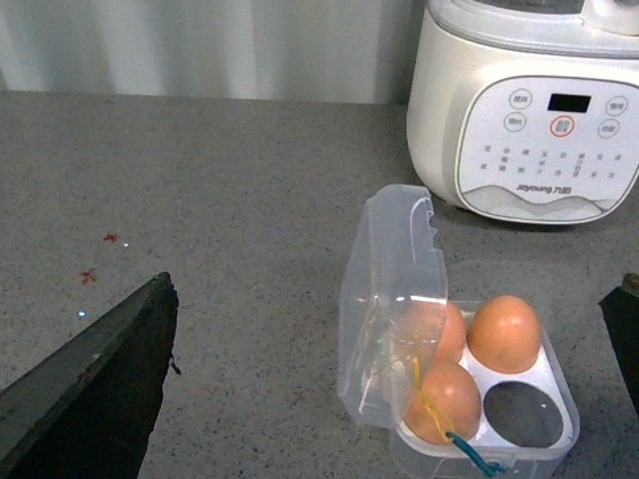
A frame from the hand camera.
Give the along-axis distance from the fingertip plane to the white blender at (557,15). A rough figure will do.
360 millimetres
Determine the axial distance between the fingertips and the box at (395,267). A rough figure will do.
102 millimetres
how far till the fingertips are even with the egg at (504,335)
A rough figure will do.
146 millimetres
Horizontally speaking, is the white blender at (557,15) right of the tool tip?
yes
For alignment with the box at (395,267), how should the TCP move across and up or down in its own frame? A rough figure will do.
14 millimetres to the right and 77 millimetres down
